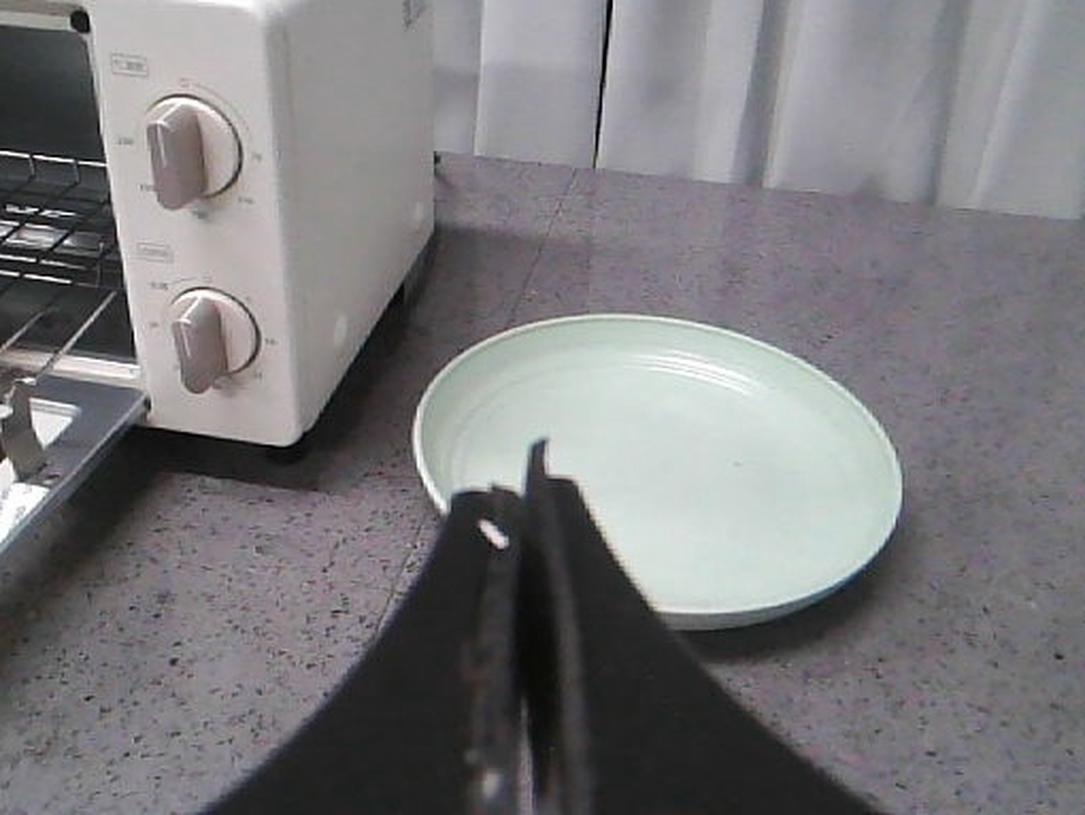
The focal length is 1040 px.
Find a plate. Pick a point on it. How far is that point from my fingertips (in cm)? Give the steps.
Where the fingertips would meet: at (524, 567), depth ≈ 11.7 cm
Plate: at (739, 479), depth ≈ 44.2 cm
Ahead = object depth - fingertip depth = 44.2 - 11.7 = 32.5 cm
Right of the fingertips ≈ 9.9 cm
Down from the fingertips ≈ 5.2 cm
Straight-line distance = sqrt(ahead^2 + right^2 + down^2) = sqrt(32.5^2 + 9.9^2 + 5.2^2) = 34.4 cm
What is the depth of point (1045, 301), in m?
0.606
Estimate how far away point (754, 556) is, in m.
0.400
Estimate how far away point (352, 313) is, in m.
0.456
